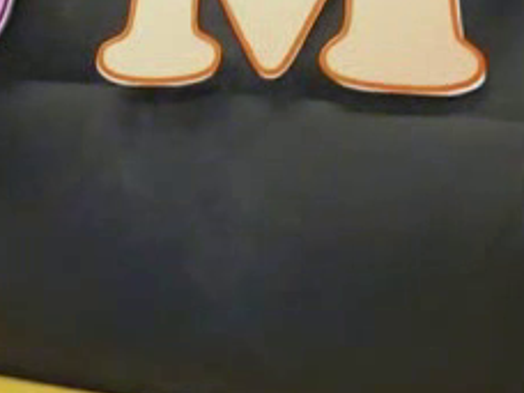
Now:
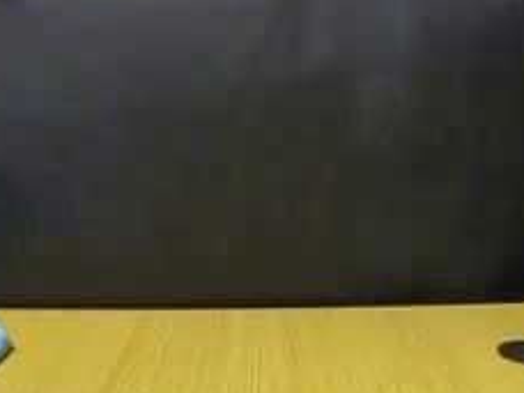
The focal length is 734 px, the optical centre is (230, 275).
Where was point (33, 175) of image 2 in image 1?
[288, 287]
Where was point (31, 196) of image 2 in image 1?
[283, 307]
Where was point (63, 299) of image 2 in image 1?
out of view
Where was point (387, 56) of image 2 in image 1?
out of view
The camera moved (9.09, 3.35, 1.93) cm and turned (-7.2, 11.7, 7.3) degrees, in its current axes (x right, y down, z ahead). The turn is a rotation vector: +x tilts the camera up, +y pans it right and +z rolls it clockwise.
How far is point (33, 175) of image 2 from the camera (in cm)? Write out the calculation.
Same point in image 1: (288, 287)
Lens distortion: too large to triangulate
Depth ≈ 64.1 cm
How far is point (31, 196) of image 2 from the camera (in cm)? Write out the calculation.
Same point in image 1: (283, 307)
Lens distortion: too large to triangulate
Depth ≈ 64.7 cm
